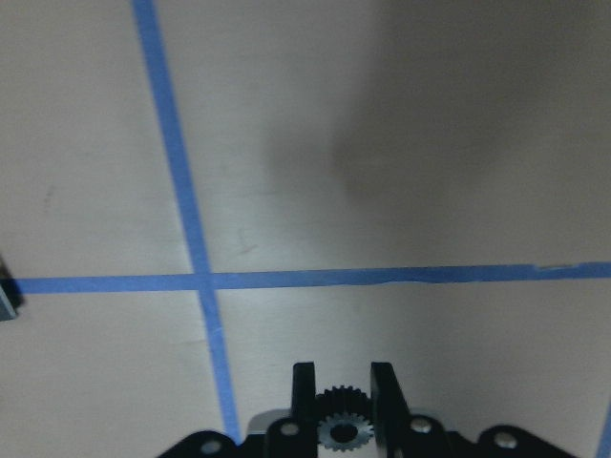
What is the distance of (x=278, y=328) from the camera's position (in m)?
0.252

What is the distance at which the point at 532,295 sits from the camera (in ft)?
0.791

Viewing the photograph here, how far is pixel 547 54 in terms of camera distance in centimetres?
19.1

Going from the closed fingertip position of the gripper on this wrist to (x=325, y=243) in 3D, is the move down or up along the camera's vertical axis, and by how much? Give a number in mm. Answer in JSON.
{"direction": "up", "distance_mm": 51}

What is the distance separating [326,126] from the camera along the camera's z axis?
8.05 inches

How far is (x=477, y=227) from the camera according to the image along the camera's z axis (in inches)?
8.85

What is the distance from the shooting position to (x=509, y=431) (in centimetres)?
10.6

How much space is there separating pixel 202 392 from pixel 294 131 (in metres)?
0.171

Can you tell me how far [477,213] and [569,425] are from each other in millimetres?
167

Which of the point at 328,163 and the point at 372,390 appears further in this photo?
the point at 328,163

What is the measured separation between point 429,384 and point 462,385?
0.067 feet

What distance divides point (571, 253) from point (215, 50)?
202mm

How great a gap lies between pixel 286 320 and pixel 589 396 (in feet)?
0.635

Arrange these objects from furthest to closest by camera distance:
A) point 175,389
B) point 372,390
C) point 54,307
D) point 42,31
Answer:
point 175,389
point 54,307
point 42,31
point 372,390

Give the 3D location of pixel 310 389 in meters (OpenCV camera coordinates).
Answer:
(0.001, 0.049, 0.136)

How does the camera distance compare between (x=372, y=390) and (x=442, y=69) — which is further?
(x=442, y=69)

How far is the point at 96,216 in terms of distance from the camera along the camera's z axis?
22.4 cm

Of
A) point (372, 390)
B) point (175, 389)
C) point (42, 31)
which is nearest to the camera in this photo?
point (372, 390)

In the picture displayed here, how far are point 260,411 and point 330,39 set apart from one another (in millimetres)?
219

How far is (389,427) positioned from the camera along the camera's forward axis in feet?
0.392

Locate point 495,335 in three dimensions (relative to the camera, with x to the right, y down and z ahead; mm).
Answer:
(107, 60, 252)

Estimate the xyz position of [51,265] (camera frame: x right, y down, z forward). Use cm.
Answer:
(-13.7, 1.9, 23.5)

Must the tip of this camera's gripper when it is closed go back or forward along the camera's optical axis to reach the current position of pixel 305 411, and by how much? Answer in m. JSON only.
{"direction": "back", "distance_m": 0.037}

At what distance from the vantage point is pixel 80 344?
0.845 feet

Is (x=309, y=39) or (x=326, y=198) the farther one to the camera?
(x=326, y=198)

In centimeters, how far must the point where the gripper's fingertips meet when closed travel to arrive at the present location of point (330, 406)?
1.3

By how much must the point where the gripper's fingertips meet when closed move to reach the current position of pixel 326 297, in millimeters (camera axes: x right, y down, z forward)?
(-2, -21, 83)
